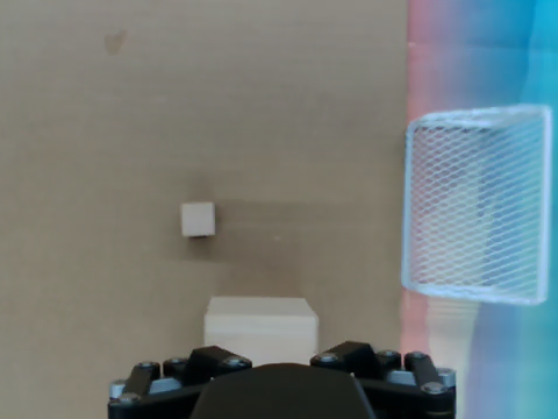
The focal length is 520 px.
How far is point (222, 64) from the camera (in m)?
0.34
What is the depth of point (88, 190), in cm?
33.0
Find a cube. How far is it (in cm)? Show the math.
Position in the image: (199, 219)
Edges: (180, 219), (215, 219)
Apparent size = 215 − 180 = 35 px
Real size ≈ 2.1 cm
Distance from the camera = focal length × real size ÷ apparent size = 520 × 2.1 ÷ 35 = 31.2 cm
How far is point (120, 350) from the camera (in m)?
0.33
